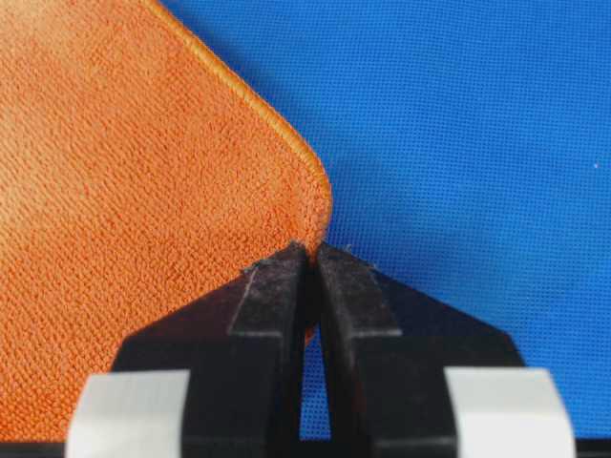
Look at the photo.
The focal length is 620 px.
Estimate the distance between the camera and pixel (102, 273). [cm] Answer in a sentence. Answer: That's 18.1 cm.
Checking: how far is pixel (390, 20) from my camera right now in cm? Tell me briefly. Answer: 21.2 cm, roughly.
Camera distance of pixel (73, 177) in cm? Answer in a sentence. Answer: It's roughly 19.0 cm from the lens.
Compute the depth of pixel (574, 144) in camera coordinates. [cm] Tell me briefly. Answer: 19.9 cm, roughly.
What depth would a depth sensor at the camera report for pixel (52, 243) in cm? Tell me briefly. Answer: Roughly 18.5 cm.
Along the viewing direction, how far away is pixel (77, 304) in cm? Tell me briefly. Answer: Close to 17.9 cm.
